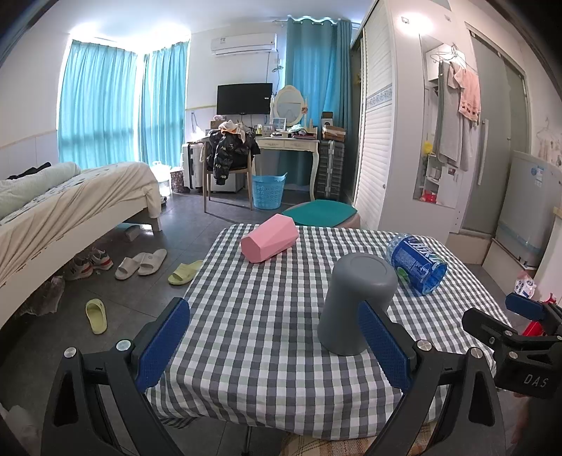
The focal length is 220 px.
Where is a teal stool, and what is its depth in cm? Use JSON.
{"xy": [320, 212], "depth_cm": 74.8}
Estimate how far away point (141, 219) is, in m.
1.487
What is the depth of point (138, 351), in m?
0.060
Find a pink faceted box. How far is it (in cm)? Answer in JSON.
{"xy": [269, 239], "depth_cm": 36.2}
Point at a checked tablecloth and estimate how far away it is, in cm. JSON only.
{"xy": [263, 316], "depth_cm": 26.7}
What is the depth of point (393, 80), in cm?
87.1
